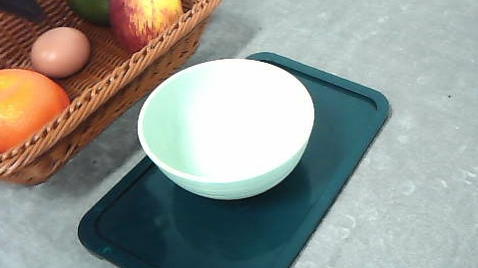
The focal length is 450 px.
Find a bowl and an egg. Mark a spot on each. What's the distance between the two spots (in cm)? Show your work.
Bowl: at (227, 124), depth ≈ 39.6 cm
Egg: at (60, 53), depth ≈ 42.3 cm
Difference across the image ≈ 17.4 cm
Depth difference = 42.3 - 39.6 = 2.7 cm
Straight-line distance = sqrt(difference across the image^2 + depth difference^2) = sqrt(17.4^2 + 2.7^2) = 17.6 cm
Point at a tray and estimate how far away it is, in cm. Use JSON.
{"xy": [193, 245], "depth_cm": 35.0}
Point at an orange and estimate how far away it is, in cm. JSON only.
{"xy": [18, 99], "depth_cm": 35.5}
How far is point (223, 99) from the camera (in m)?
0.393
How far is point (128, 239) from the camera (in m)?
0.353
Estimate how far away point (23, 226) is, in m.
0.364
